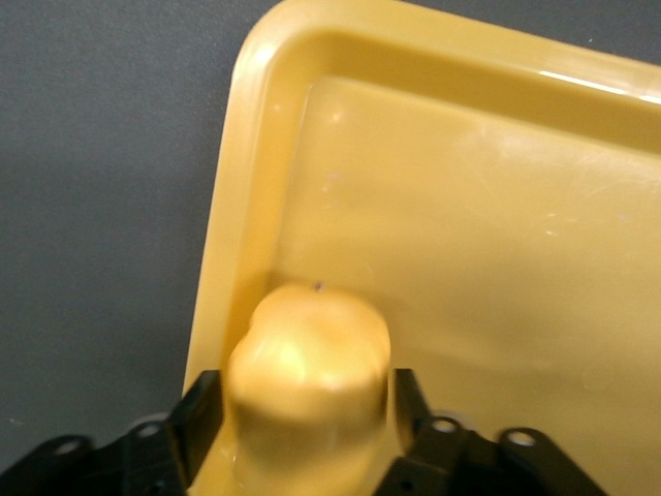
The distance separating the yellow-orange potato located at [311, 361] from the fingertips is 3.4 centimeters.
